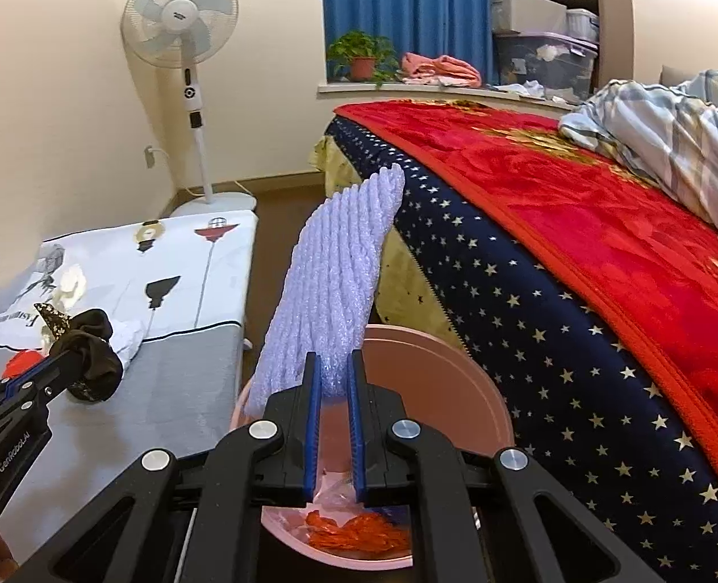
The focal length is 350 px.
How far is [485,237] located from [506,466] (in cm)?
27.7

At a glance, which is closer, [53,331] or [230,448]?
[230,448]

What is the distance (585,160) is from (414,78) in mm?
1341

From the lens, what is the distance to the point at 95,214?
75.3cm

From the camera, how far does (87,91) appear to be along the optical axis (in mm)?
635

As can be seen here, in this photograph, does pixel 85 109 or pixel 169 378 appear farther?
pixel 85 109

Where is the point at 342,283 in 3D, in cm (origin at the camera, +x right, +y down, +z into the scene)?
(-0.7, -0.3, 15.0)

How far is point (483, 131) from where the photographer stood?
0.651 metres

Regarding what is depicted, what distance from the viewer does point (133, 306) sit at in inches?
15.58

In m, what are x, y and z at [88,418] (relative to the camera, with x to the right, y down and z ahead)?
(-0.265, 0.130, 0.252)

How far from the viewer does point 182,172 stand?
1446 mm

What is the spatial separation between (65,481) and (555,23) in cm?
290.2

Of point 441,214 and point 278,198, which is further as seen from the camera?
point 278,198

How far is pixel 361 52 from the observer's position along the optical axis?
1.481m

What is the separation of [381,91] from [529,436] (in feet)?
5.301

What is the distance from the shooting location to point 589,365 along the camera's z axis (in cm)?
19.0

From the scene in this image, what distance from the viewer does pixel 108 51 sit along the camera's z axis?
705 millimetres
